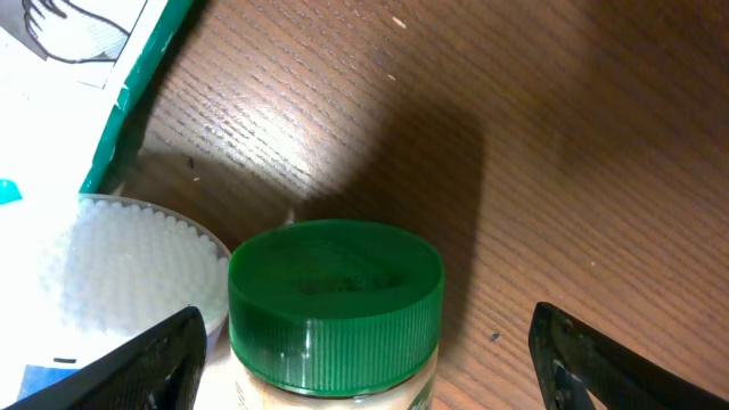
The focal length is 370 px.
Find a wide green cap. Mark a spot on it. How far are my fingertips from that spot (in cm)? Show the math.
Where the fingertips would meet: at (360, 338), depth ≈ 9.5 cm
Wide green cap: at (335, 280), depth ≈ 10.3 cm
Forward = object depth - fingertip depth = 10.3 - 9.5 = 0.8 cm
Right of the fingertips ≈ -0.7 cm
Down from the fingertips ≈ -1.3 cm
Total distance = √(forward² + right² + down²) = √(0.8² + (-0.7)² + (-1.3)²) = 1.7 cm
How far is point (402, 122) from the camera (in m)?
0.13
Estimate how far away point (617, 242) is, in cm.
14.1
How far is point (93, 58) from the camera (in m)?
0.12
